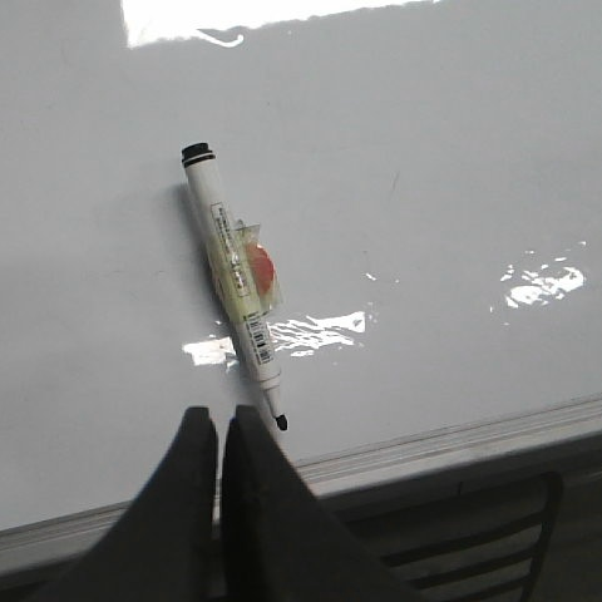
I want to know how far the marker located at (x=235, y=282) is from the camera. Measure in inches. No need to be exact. 11 in
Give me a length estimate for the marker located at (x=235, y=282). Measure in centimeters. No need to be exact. 13 cm
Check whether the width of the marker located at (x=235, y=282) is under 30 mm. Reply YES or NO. YES
